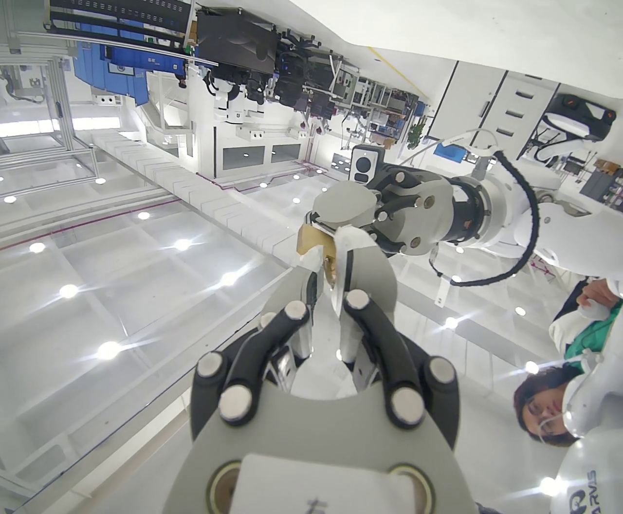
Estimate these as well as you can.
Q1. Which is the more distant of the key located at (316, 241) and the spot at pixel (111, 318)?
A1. The spot at pixel (111, 318).

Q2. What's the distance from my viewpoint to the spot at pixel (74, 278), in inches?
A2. 110.7 in.

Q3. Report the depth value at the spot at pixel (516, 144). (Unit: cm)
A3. 158.4 cm.

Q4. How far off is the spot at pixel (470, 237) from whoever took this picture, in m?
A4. 0.243 m.

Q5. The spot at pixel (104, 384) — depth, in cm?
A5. 219.7 cm.

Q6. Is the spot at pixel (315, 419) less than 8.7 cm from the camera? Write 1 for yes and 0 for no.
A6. 1

